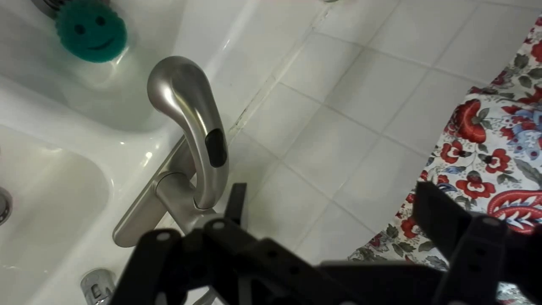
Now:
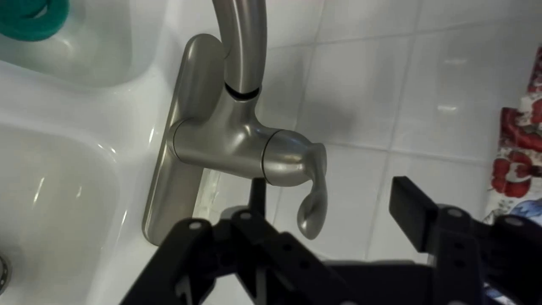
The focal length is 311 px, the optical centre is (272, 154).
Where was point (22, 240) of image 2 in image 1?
[25, 192]
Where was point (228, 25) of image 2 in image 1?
[200, 185]
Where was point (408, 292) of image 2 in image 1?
on the gripper
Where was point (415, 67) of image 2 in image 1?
[321, 223]
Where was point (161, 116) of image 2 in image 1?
[155, 164]
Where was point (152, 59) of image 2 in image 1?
[165, 124]
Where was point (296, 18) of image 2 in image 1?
[278, 132]
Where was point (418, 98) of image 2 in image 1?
[312, 244]
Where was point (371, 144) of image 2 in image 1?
hidden
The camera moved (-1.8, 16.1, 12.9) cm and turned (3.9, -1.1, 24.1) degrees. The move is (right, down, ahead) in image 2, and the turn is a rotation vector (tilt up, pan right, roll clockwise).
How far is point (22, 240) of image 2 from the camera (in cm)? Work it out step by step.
Match in image 1: (25, 192)
Lens distortion: small
Without the rotation = (25, 192) rotated by (-3.9, 1.1, -24.1) degrees = (71, 310)
Shift in y = 310 - 240 = 70 px
Pixels from centre = 310 - 154 = 156 px
Depth = (focal length · move down - pixels from centre · move ahead) / shift = (311 · 16.1 - 156 · 12.9) / 70 = (5007.1 - 2012.4) / 70 = 2994.7 / 70 = 42.8 cm
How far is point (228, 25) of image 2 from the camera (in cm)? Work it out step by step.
Match in image 1: (200, 185)
Lens distortion: small
Without the rotation = (200, 185) rotated by (-3.9, 1.1, -24.1) degrees = (229, 232)
Shift in y = 232 - 25 = 207 px
Pixels from centre = 232 - 154 = 78 px
Depth = (focal length · move down - pixels from centre · move ahead) / shift = (311 · 16.1 - 78 · 12.9) / 207 = (5007.1 - 1006.2) / 207 = 4000.9 / 207 = 19.3 cm
